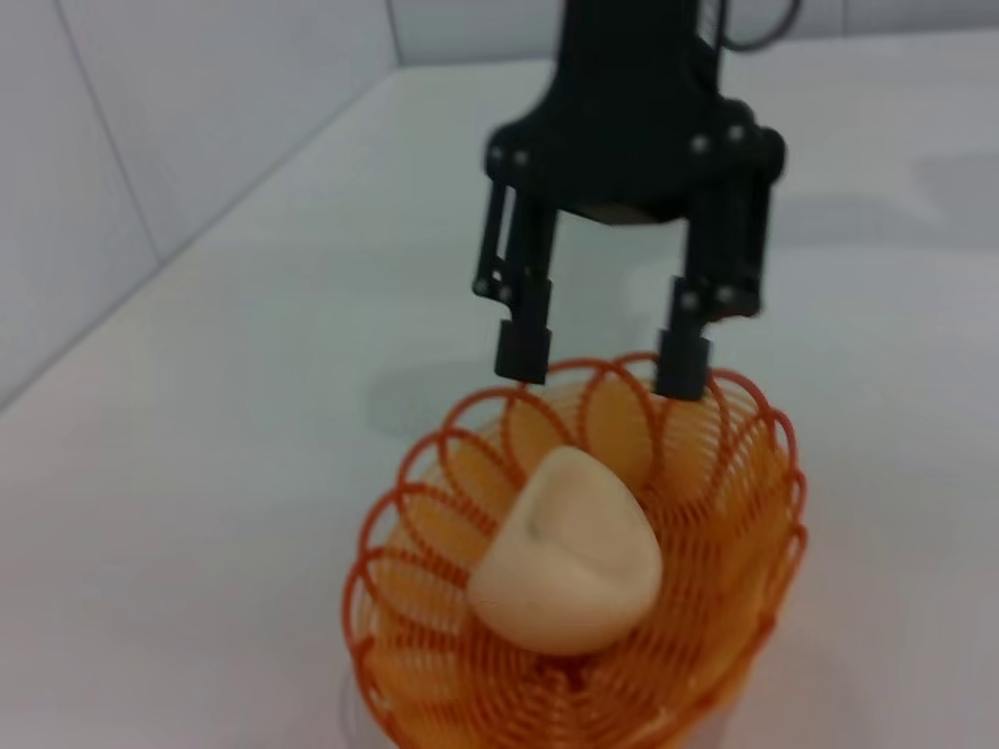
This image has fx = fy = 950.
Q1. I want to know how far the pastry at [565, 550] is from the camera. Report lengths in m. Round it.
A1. 0.28 m

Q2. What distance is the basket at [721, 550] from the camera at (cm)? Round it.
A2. 32 cm

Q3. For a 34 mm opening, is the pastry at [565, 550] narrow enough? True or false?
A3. false

